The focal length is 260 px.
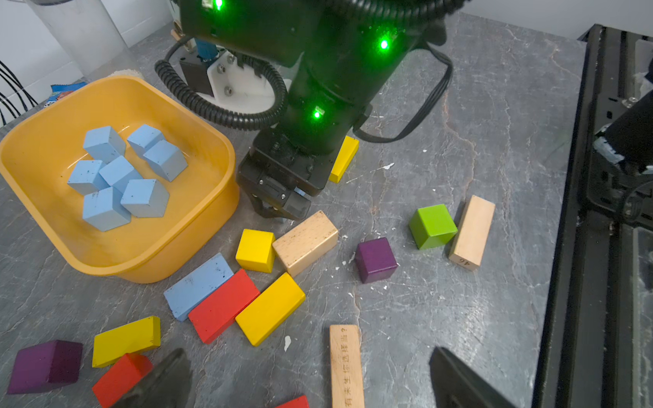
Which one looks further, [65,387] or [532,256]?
[532,256]

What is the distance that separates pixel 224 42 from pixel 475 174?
31.2 cm

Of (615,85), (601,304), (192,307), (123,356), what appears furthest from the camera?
(615,85)

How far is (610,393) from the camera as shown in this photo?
21.9 centimetres

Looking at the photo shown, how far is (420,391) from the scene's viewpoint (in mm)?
214

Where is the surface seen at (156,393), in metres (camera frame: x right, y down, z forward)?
(-0.049, 0.051, 0.070)

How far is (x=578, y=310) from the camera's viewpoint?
248mm

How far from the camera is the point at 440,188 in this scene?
317 millimetres

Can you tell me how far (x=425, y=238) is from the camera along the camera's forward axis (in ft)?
0.851

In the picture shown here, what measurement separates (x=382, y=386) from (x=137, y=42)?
681mm

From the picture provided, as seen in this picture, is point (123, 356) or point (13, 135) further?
point (13, 135)

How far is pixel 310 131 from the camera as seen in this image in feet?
0.624

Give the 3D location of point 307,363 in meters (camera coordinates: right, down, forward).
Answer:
(-0.017, 0.128, 0.219)

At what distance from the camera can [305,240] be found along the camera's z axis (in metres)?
0.244

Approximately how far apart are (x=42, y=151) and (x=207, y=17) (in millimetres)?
329

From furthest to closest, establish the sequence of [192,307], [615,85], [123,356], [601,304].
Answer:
[615,85]
[601,304]
[192,307]
[123,356]

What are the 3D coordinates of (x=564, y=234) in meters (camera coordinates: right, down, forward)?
(0.249, 0.031, 0.289)

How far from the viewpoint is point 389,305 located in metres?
0.246

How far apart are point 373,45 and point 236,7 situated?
68 mm

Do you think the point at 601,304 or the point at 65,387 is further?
the point at 601,304

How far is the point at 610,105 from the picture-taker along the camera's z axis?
37.8 centimetres

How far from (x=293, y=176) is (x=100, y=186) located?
0.246 m

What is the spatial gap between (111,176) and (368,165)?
0.979 feet
